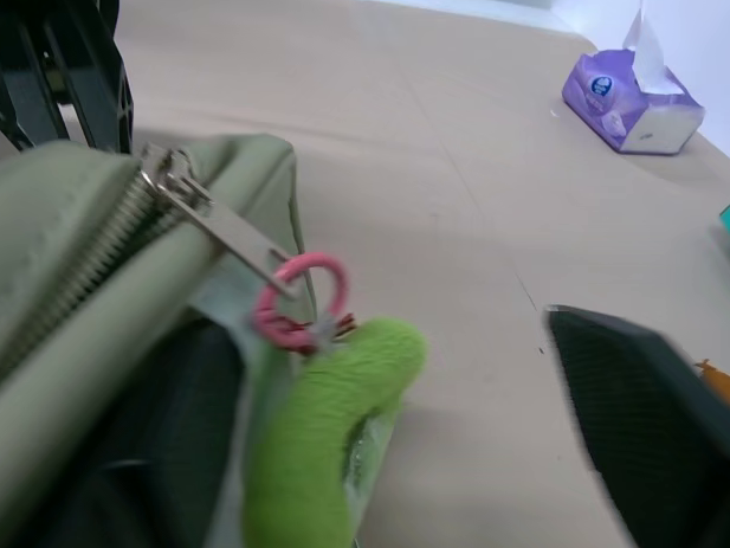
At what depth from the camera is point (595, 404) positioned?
8.3 cm

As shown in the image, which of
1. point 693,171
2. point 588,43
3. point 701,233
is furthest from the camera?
point 588,43

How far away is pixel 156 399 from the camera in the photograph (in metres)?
0.064

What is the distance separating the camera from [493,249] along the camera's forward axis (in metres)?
0.341

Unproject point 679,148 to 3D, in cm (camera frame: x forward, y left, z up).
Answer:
(53.2, -35.6, 14.2)

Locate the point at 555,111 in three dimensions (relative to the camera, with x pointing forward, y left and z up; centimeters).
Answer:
(54.2, -21.9, 18.7)

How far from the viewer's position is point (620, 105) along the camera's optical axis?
487mm

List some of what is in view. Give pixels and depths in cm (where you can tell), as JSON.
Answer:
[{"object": "pink ring", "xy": [298, 298]}, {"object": "green plush keychain", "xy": [325, 427], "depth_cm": 10.3}]

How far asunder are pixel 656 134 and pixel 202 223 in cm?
55.6

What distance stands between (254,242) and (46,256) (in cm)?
3.4

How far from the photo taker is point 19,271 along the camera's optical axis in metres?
0.071

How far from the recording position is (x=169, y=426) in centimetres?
6.1

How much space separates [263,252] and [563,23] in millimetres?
915

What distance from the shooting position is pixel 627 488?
2.93 inches

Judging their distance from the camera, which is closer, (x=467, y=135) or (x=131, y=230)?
(x=131, y=230)

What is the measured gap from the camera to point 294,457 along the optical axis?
9.7cm

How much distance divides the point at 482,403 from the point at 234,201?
19.1 centimetres

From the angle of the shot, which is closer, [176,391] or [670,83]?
[176,391]
